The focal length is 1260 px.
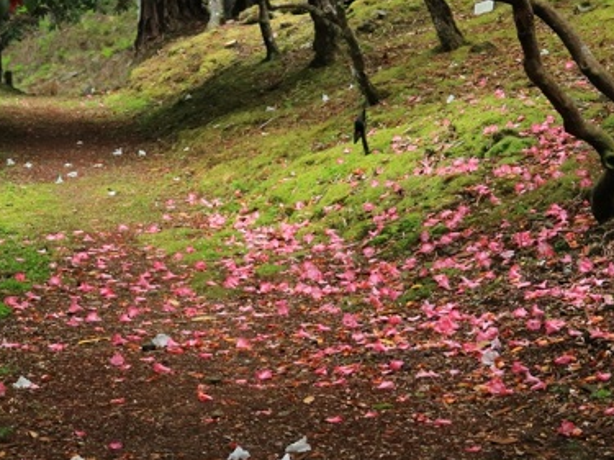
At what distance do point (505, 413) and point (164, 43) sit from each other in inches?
900

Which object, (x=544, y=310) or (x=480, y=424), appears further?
(x=544, y=310)

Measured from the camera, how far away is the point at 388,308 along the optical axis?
906 centimetres

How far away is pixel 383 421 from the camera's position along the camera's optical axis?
6784 millimetres

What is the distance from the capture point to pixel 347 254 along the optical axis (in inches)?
422

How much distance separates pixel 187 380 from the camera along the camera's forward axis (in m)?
7.82

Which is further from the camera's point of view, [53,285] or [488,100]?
[488,100]

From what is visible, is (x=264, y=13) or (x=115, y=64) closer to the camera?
(x=264, y=13)

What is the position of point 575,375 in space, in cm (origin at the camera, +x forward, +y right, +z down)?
(701, 147, 80)

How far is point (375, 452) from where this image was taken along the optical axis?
635 centimetres

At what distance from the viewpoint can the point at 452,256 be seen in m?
9.69

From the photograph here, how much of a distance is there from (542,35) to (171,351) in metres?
8.61

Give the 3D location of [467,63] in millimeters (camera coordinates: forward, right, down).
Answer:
(15342, 1931, -2022)

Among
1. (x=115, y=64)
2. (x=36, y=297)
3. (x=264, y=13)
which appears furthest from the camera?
(x=115, y=64)

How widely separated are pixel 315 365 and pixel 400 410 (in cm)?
111

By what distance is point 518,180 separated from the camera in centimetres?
1045

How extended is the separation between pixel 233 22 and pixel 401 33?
8.73 meters

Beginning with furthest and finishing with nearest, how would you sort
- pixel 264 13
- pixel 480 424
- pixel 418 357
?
pixel 264 13 > pixel 418 357 > pixel 480 424

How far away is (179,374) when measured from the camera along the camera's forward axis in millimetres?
7977

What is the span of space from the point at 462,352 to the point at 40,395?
8.48 ft

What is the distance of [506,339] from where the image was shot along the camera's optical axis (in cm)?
787

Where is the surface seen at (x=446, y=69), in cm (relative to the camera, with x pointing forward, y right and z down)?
(1537, 168, -195)

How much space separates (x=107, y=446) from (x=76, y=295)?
3628mm
